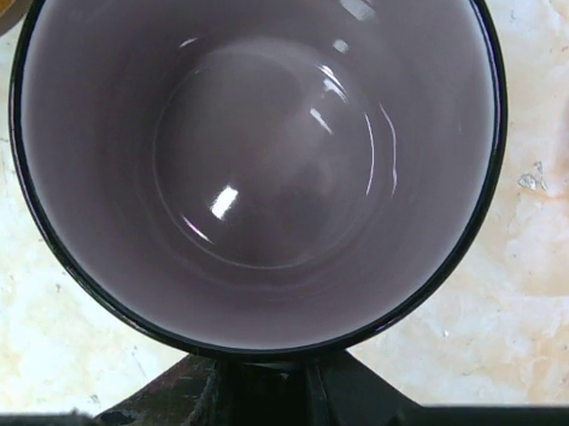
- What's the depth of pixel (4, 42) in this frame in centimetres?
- 20.4 cm
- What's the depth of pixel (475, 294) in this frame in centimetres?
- 21.3 cm
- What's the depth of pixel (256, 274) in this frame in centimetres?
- 15.3 cm
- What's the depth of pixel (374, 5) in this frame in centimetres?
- 12.0 cm
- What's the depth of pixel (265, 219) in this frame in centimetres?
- 15.7 cm
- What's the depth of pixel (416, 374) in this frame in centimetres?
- 21.5 cm
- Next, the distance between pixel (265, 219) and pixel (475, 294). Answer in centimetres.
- 10.6 cm
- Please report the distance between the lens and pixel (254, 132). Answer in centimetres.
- 15.5 cm
